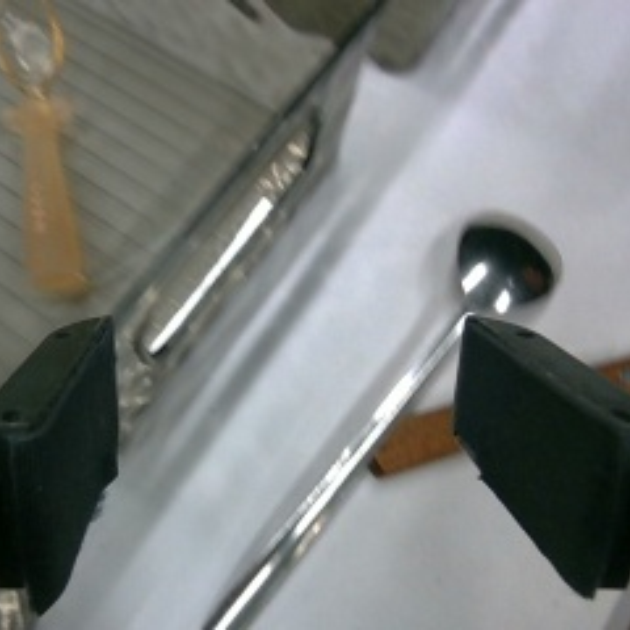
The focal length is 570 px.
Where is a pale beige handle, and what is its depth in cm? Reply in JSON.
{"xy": [53, 248], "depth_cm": 18.8}
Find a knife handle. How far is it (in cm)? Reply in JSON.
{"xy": [421, 439], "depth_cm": 17.7}
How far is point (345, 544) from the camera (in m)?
0.175
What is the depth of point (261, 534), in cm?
17.7
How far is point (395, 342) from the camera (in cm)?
19.8
